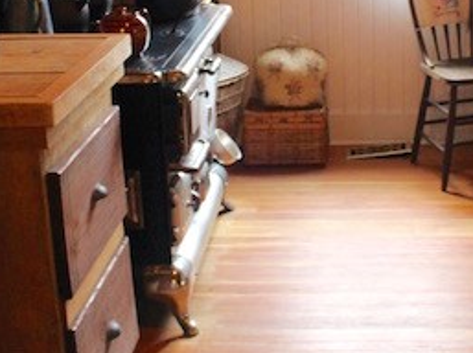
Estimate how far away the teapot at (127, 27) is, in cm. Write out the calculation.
Opposite edges: (105, 14), (149, 47)
Actual size ≈ 15.3 cm
Size in pixels = √((149 - 105)² + (47 - 14)²) = 55 px
Focal length ≈ 1060 px
Distance = focal length · actual size / size in pixels = 1060 · 15.3 / 55 = 294.9 cm
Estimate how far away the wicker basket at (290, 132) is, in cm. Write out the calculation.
Opposite edges: (240, 135), (329, 135)
Actual size ≈ 38.6 cm
Size in pixels = 329 - 240 = 89 px
Distance = focal length · actual size / size in pixels = 1060 · 38.6 / 89 = 459.7 cm
